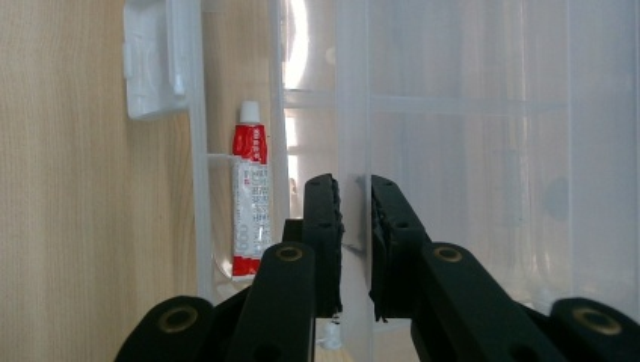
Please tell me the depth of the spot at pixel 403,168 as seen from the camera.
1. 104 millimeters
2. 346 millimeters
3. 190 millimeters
3
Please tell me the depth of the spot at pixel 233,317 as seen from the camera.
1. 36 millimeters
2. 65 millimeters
2
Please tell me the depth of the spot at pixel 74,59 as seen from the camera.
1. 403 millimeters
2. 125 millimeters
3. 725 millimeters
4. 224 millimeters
4
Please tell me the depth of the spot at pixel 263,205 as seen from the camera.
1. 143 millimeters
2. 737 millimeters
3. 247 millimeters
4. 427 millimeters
3
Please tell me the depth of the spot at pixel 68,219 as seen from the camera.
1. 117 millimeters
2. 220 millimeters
2
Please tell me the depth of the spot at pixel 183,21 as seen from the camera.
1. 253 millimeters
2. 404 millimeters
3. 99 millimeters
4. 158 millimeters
4
